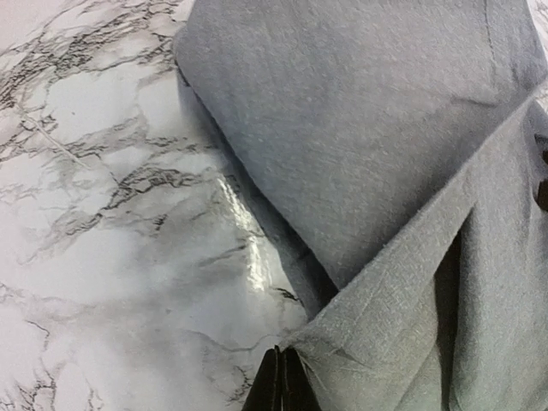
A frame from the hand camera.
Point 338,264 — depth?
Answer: About 11.2 cm
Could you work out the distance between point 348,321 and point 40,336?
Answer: About 14.5 cm
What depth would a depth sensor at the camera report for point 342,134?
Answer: About 11.1 cm
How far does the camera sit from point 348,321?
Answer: About 10.2 cm
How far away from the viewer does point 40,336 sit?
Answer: About 10.0 cm
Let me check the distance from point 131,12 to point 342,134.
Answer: About 14.2 cm
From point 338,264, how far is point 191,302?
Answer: About 6.4 cm
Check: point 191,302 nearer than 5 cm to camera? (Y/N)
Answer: N
